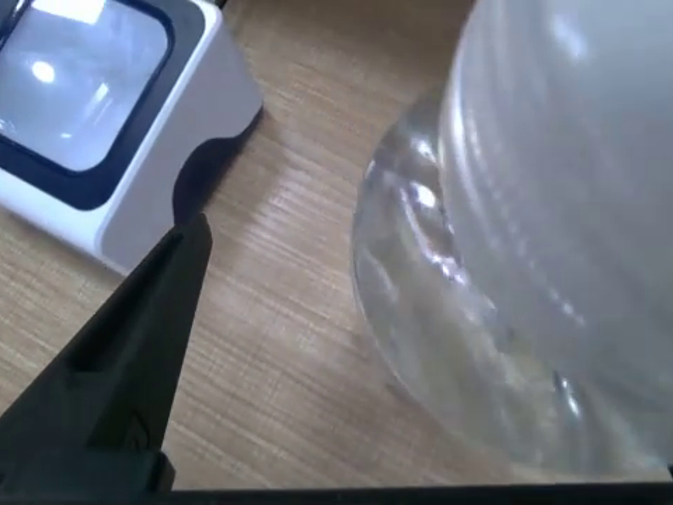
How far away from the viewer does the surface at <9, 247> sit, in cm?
The distance from the camera to the surface at <9, 247> is 22.6 cm.
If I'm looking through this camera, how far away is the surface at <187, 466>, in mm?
The estimated depth of the surface at <187, 466> from the camera is 192 mm.
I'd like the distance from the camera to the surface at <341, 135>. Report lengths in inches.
The surface at <341, 135> is at a depth of 9.1 in.
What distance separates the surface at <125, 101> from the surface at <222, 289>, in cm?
In the real scene, the surface at <125, 101> and the surface at <222, 289> are separated by 8.8 cm, point to point.
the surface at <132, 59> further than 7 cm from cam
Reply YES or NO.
YES
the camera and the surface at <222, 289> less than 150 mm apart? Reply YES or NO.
NO
